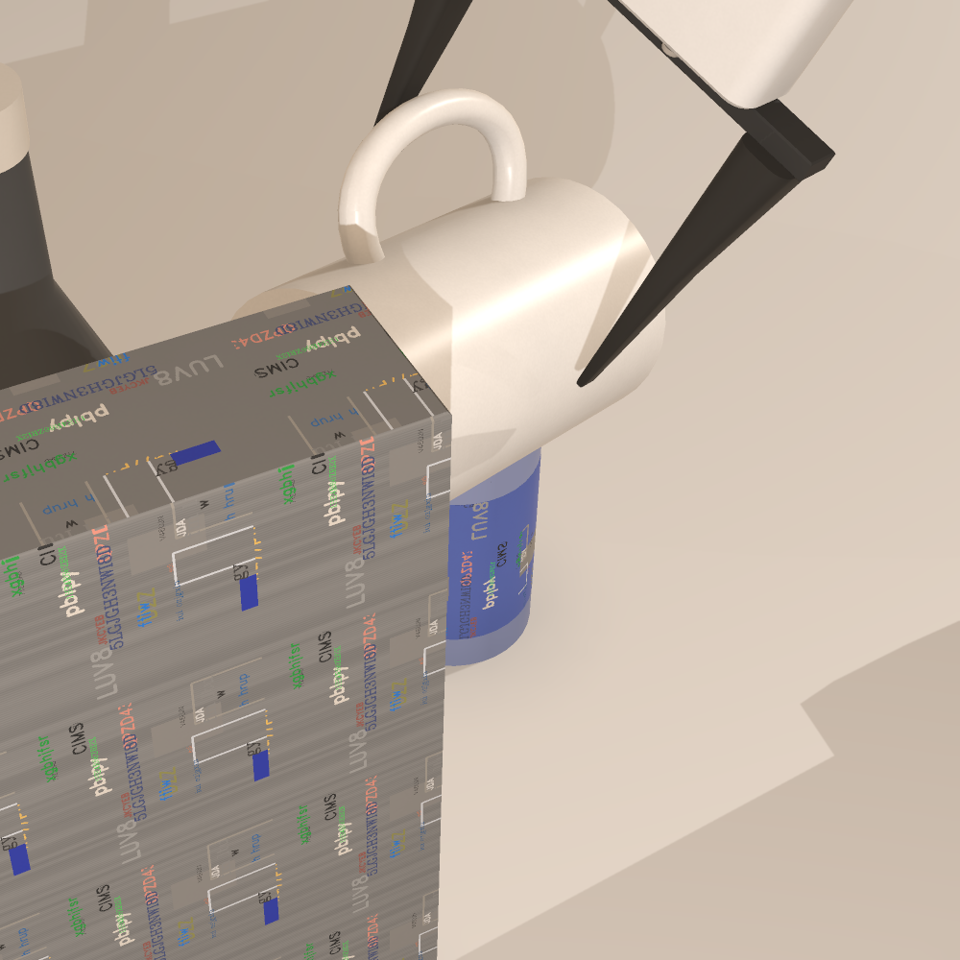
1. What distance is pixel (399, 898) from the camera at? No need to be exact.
550 mm
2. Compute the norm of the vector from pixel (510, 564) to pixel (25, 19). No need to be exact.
524 mm
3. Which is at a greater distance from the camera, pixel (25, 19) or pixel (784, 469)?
Pixel (25, 19)
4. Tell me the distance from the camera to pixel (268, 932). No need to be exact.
529 mm
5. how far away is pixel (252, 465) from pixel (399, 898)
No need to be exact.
175 mm
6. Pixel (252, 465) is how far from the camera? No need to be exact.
423 mm
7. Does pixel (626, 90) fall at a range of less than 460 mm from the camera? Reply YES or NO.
NO
